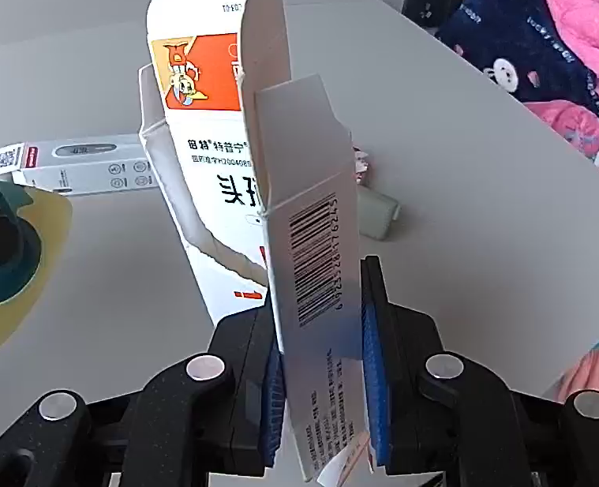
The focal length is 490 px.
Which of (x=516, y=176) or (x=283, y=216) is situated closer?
(x=283, y=216)

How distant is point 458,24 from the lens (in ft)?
2.038

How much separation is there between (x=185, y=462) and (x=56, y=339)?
212 millimetres

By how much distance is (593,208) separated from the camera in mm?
364

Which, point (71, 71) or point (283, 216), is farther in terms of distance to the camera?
point (71, 71)

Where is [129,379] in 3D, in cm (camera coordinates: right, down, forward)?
(-8.7, 7.2, 23.4)

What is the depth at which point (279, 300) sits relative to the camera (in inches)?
3.61

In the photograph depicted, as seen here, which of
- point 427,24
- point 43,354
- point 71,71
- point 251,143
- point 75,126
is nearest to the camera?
point 251,143

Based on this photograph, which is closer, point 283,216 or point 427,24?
point 283,216

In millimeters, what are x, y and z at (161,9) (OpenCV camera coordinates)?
(-31, -50, 95)

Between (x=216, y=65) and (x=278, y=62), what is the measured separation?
0.59 inches

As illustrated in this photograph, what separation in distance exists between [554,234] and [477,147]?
0.106 m

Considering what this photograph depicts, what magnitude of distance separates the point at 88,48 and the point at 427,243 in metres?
0.371

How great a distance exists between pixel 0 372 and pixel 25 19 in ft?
1.213

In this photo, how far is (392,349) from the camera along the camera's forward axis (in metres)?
0.088

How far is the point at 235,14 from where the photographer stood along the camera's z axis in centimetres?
8.3

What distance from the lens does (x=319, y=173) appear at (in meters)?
0.089

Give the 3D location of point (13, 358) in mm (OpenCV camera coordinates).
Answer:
(-153, 69, 225)

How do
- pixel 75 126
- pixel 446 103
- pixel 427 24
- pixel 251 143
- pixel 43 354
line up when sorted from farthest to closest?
1. pixel 427 24
2. pixel 446 103
3. pixel 75 126
4. pixel 43 354
5. pixel 251 143

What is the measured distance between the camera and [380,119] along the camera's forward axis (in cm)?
40.8

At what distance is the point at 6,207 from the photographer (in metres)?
0.161

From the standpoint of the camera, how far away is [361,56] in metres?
0.481
